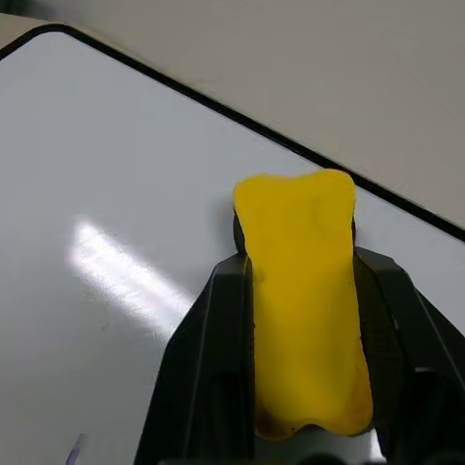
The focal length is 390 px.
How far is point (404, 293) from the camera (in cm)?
7.7
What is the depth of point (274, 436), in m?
0.082
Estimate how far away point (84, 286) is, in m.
0.113
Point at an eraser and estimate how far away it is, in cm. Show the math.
Position in the image: (305, 297)
Edges: (292, 176), (313, 424)
Size in the image = √((313 − 292)² + (424 − 176)²) = 249 px
True size ≈ 6.3 cm
Depth = focal length × true size / size in the image = 390 × 6.3 / 249 = 9.9 cm
